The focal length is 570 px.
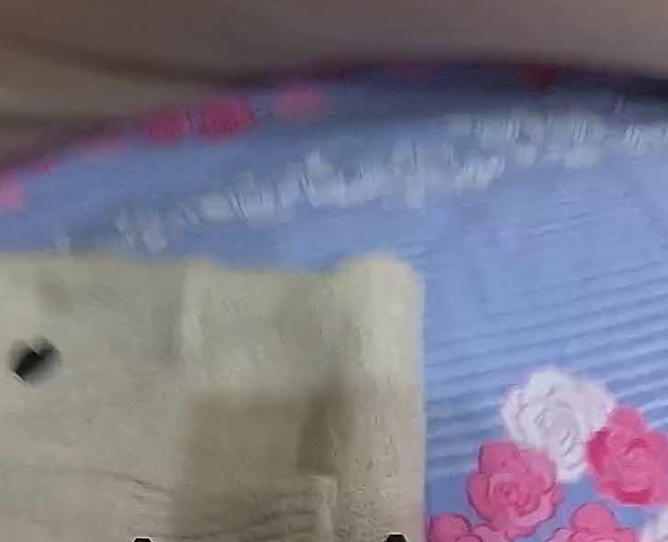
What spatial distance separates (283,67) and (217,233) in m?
0.122

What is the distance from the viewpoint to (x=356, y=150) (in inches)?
10.88

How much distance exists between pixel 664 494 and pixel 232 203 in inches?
8.36

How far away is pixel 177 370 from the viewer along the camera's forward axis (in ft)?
0.574

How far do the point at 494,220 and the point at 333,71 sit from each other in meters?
0.148

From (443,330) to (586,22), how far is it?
173 millimetres

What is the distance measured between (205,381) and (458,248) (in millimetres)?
109

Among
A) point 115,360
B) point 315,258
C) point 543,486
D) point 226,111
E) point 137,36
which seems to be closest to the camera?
point 543,486

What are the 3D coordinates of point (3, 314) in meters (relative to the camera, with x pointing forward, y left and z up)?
(0.210, 0.138, -0.012)

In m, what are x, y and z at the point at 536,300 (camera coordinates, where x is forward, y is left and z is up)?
(0.197, -0.073, -0.008)

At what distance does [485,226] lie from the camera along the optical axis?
224mm

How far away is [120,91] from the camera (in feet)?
1.015

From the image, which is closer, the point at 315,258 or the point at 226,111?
the point at 315,258

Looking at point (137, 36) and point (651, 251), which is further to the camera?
point (137, 36)

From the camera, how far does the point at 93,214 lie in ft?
0.911

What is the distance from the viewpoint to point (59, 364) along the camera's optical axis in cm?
19.0

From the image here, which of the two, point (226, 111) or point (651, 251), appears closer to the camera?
point (651, 251)

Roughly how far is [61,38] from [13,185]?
4.40 inches

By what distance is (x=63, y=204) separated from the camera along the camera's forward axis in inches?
11.48

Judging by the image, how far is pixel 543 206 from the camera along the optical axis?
22.6cm

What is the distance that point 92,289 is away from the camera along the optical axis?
0.206 metres

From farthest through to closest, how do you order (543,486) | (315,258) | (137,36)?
(137,36)
(315,258)
(543,486)

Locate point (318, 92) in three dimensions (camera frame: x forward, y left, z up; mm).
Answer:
(317, 6, 104)
